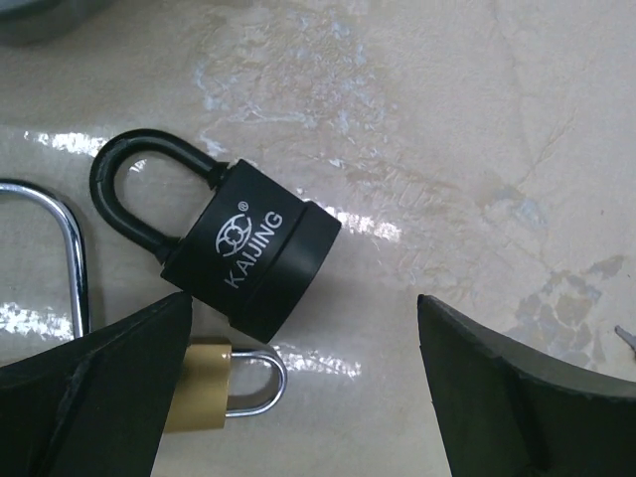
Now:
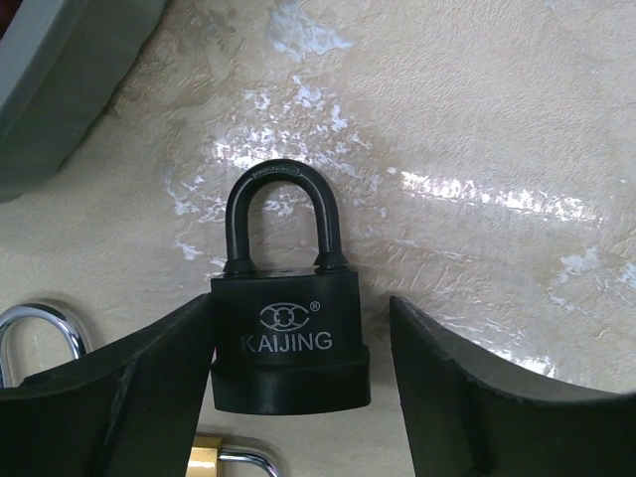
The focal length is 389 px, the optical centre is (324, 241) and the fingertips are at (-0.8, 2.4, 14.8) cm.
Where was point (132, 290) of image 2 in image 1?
[143, 181]
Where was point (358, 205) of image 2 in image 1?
[368, 129]
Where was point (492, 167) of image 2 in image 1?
[457, 118]
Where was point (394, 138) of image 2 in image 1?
[398, 81]
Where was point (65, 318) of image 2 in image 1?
[59, 200]
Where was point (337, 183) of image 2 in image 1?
[354, 108]
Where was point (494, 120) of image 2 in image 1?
[461, 85]
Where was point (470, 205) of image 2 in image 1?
[443, 143]
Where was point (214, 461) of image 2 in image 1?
[229, 353]
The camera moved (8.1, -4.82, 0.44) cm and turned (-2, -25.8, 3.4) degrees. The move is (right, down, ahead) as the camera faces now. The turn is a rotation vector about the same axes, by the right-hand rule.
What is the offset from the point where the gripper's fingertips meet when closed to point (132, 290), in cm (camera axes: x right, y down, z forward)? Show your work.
Same point in image 1: (143, 181)
Lens distortion: small
With the camera's turn undone = (143, 181) rotated by (2, 25.8, -3.4) degrees = (326, 178)
Parallax in x = 326 - 132 = 194 px
Pixels from centre = 326 - 324 = 2 px
Depth = (focal length · move right - pixels from centre · move ahead) / parallax = (389 · 8.1 - 2 · 0.44) / 194 = (3150.9 - 0.88) / 194 = 3150.02 / 194 = 16.2 cm
Right of the camera = (x - centre x) · depth / focal length = (132 - 324) · 16.2 / 389 = -8.0 cm
Down from the camera = (y - centre y) · depth / focal length = (290 - 241) · 16.2 / 389 = 2.0 cm
Offset = (right, down, depth) - fingertips = (-8.0, 2.0, 16.2) - (-0.8, 2.4, 14.8) = (-7.2, -0.4, 1.4) cm
Between the fingers? no
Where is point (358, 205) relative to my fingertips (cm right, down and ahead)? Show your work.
Same point in image 1: (368, 129)
Lens distortion: small
With the camera's turn undone = (368, 129) rotated by (2, 25.8, -3.4) degrees = (562, 85)
Parallax in x = 562 - 358 = 204 px
Pixels from centre = 562 - 324 = 238 px
Depth = (focal length · move right - pixels from centre · move ahead) / parallax = (389 · 8.1 - 238 · 0.44) / 204 = (3150.9 - 104.72) / 204 = 3046.18 / 204 = 14.9 cm
Right of the camera = (x - centre x) · depth / focal length = (358 - 324) · 14.9 / 389 = 1.3 cm
Down from the camera = (y - centre y) · depth / focal length = (205 - 241) · 14.9 / 389 = -1.4 cm
Offset = (right, down, depth) - fingertips = (1.3, -1.4, 14.9) - (-0.8, 2.4, 14.8) = (2.1, -3.8, 0.1) cm
Between the fingers? no
